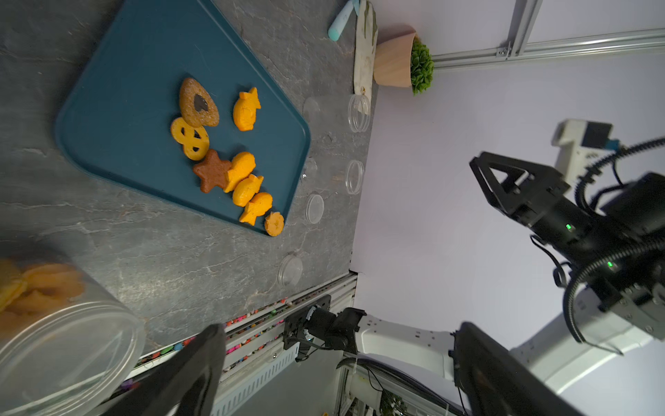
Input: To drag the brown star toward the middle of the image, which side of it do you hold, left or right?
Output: right
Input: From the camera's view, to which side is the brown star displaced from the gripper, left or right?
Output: left
